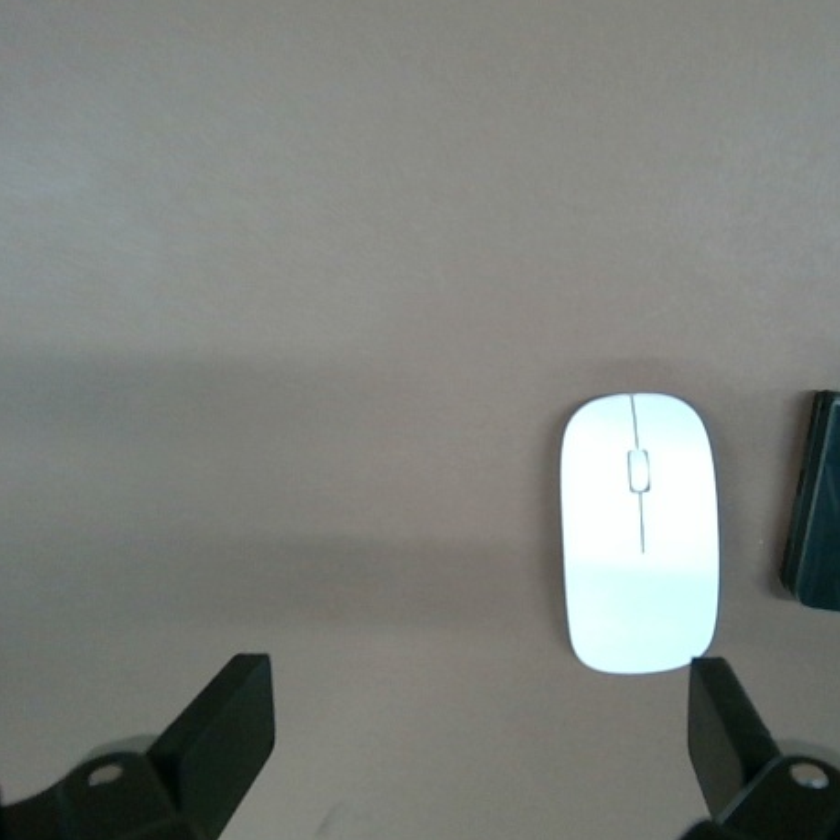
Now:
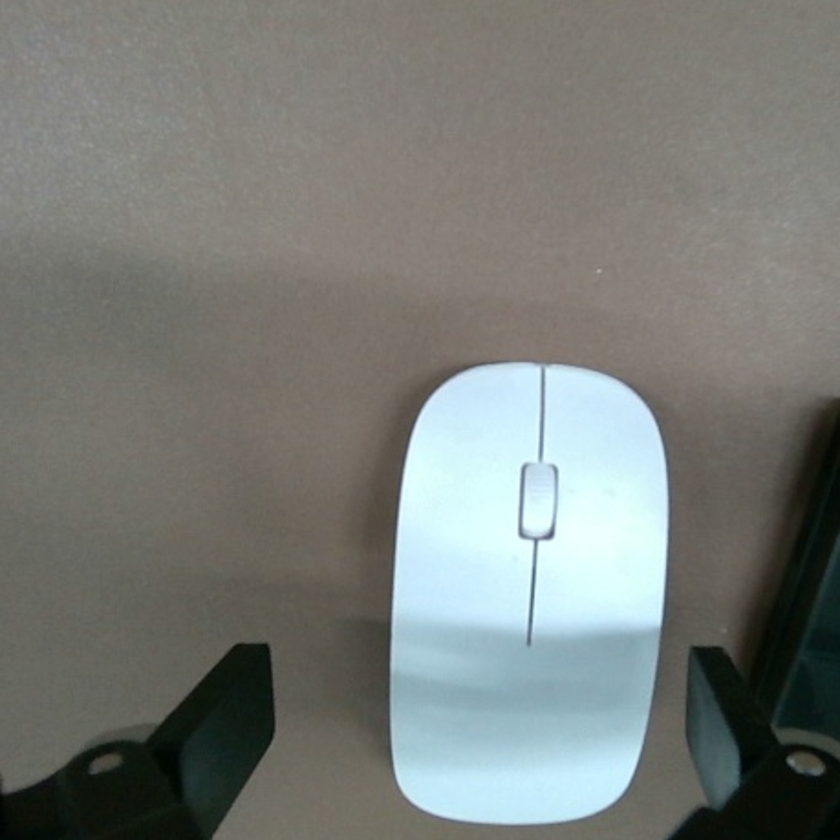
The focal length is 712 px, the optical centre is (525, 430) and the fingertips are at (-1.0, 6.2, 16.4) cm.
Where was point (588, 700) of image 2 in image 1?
[679, 582]
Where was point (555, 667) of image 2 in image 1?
[659, 567]
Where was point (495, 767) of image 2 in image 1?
[631, 630]
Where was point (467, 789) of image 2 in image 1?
[617, 646]
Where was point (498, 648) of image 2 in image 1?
[625, 557]
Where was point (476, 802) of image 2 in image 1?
[622, 659]
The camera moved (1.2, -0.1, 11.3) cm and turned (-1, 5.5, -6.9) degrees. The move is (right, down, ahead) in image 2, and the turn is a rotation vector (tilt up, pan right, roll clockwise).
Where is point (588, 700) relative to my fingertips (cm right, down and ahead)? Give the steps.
Same point in image 1: (679, 582)
Lens distortion: small
With the camera's turn undone = (679, 582) rotated by (1, -5.5, 6.9) degrees = (590, 580)
Shift in y = 580 - 700 = -120 px
Pixels from centre = 580 - 430 = 150 px
Depth = (focal length · move down - pixels from centre · move ahead) / shift = (712 · (-0.1) - 150 · 11.3) / (-120) = (-71.2 - 1695) / (-120) = -1766.2 / (-120) = 14.7 cm
Right of the camera = (x - centre x) · depth / focal length = (588 - 525) · 14.7 / 712 = 1.3 cm
Down from the camera = (y - centre y) · depth / focal length = (700 - 430) · 14.7 / 712 = 5.6 cm
Offset = (right, down, depth) - fingertips = (1.3, 5.6, 14.7) - (-1.0, 6.2, 16.4) = (2.3, -0.6, -1.7) cm
Between the fingers? maybe
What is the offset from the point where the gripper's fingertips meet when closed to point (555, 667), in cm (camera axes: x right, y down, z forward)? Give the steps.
Same point in image 1: (659, 567)
Lens distortion: small
With the camera's turn undone = (659, 567) rotated by (1, -5.5, 6.9) degrees = (573, 563)
Shift in y = 563 - 667 = -104 px
Pixels from centre = 563 - 430 = 133 px
Depth = (focal length · move down - pixels from centre · move ahead) / shift = (712 · (-0.1) - 133 · 11.3) / (-104) = (-71.2 - 1502.9) / (-104) = -1574.1 / (-104) = 15.1 cm
Right of the camera = (x - centre x) · depth / focal length = (555 - 525) · 15.1 / 712 = 0.6 cm
Down from the camera = (y - centre y) · depth / focal length = (667 - 430) · 15.1 / 712 = 5.0 cm
Offset = (right, down, depth) - fingertips = (0.6, 5.0, 15.1) - (-1.0, 6.2, 16.4) = (1.6, -1.2, -1.3) cm
Between the fingers? maybe
